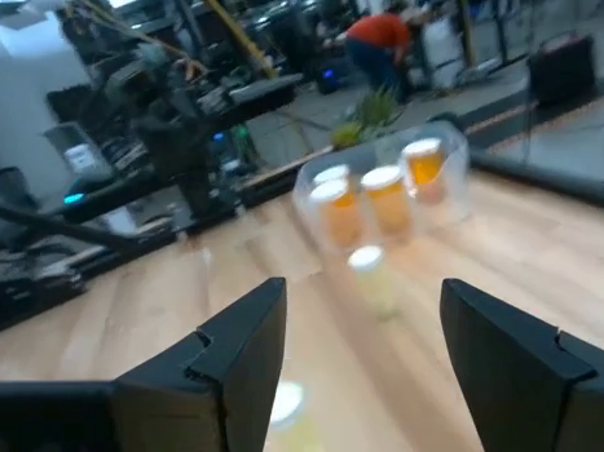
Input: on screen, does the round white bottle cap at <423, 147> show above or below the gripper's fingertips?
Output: above
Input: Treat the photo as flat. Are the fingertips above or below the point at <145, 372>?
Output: above
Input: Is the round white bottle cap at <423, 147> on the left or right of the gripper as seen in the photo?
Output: right
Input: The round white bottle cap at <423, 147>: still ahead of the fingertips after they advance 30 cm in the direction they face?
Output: yep
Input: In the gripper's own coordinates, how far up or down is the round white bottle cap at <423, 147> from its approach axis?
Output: down: 4.1 cm
